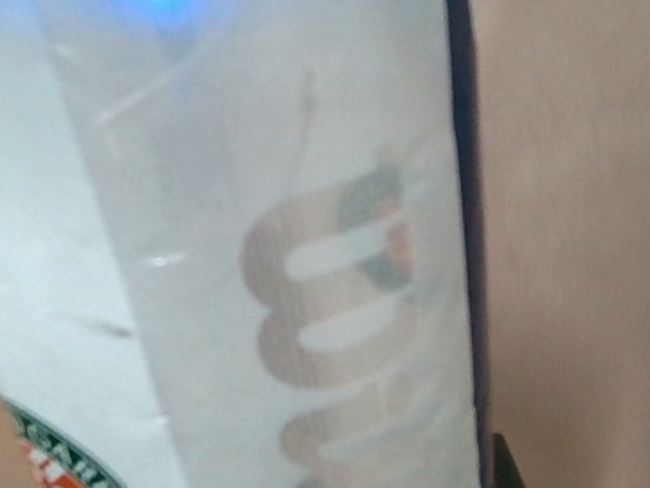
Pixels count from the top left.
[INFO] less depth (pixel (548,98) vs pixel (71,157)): Pixel (71,157).
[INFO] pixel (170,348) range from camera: 2.8 inches.
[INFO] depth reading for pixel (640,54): 11.7 inches.
